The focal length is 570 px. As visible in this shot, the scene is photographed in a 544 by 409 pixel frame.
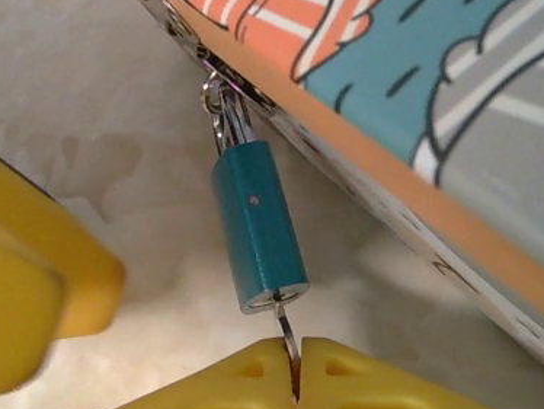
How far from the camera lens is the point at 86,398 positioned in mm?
141

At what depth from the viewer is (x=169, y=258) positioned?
148mm

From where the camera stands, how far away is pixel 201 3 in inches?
2.51

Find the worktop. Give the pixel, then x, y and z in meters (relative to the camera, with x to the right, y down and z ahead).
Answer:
(13, 61), at (-0.107, -0.059, 0.235)

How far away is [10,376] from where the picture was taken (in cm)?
7.4

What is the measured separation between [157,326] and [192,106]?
2.57 inches

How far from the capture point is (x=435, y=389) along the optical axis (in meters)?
0.07

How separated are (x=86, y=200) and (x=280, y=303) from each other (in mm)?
98

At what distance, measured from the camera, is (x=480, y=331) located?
0.10 metres

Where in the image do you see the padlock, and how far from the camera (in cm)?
[261,224], 9.2 cm

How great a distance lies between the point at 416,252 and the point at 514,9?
0.07m

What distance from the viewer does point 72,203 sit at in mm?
176

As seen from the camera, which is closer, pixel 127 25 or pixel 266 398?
pixel 266 398

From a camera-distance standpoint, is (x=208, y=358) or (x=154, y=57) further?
(x=154, y=57)

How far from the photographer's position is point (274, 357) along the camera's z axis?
3.36 inches

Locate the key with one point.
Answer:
(285, 328)

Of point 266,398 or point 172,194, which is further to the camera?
point 172,194

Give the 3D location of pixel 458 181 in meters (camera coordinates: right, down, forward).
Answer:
(0.014, -0.002, 0.042)

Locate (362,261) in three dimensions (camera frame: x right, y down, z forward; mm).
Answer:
(19, 12, 122)

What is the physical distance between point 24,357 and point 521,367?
7.9 centimetres
